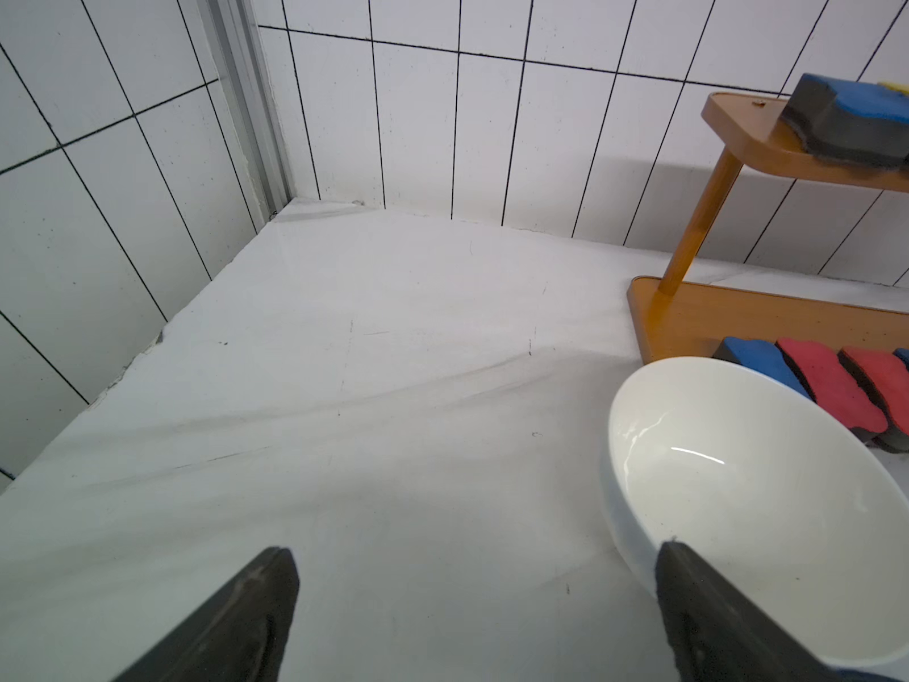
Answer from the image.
Question: Is the white bowl at (731, 467) less than 4 in away from the gripper tips or not?
Answer: No

Question: How far must the end effector move forward until its tips are level with the blue end eraser at (754, 353)?
Answer: Approximately 6.2 in

Question: Is the gripper more to the left than the blue end eraser at (754, 353) is?
Answer: Yes

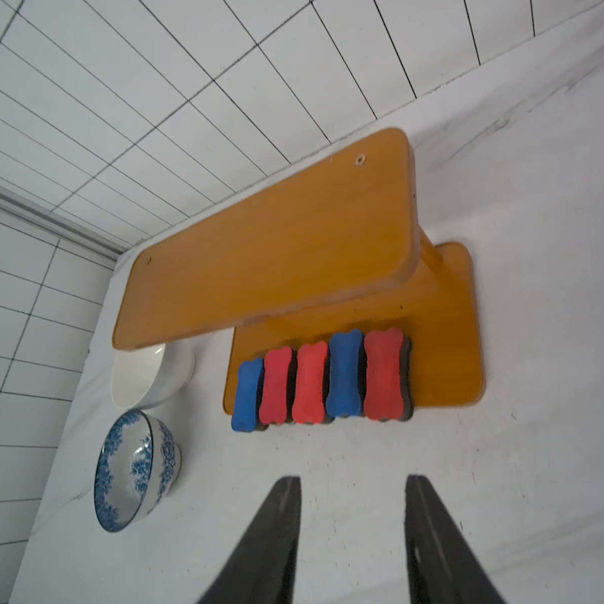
Question: Is the blue eraser at (346, 397) less than 10 in away from the gripper tips or not?
Answer: Yes

Question: How far must the end effector move forward until its tips are level with the blue-patterned bowl at (138, 468)?
Answer: Approximately 8.8 in

Question: Is the gripper more to the left than the red eraser at (312, 355) is?
Answer: No

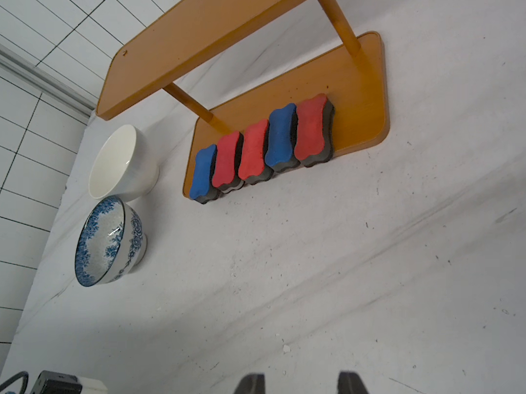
Question: Is the blue-patterned bowl at (122, 242) less than 30 in away from the gripper tips or not?
Answer: Yes

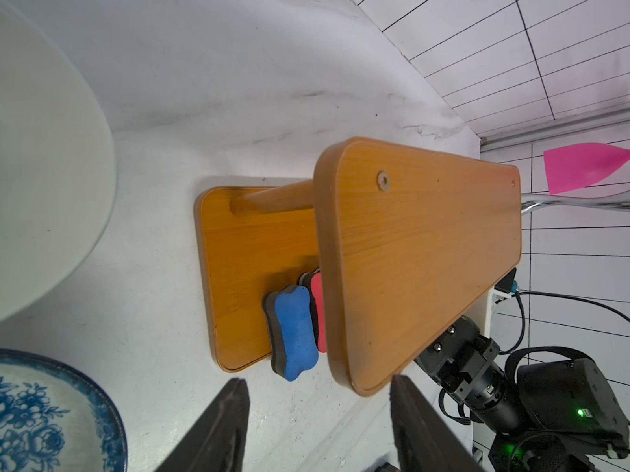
Question: Is the blue-patterned bowl at (13, 413) less than 3.1 in away from the gripper tips or not?
Answer: No

